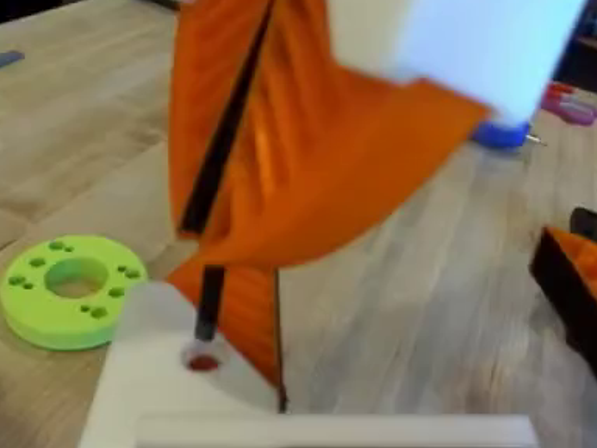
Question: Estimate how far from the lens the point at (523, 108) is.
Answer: around 3.6 inches

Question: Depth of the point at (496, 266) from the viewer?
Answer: around 18.7 inches

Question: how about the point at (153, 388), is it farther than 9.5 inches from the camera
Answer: no

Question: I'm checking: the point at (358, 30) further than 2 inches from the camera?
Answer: yes

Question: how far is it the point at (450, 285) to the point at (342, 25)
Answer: around 15.0 inches

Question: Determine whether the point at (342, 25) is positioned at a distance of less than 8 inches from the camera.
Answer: yes

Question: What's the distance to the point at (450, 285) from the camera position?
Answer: around 17.6 inches

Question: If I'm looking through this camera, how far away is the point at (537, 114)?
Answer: around 30.0 inches

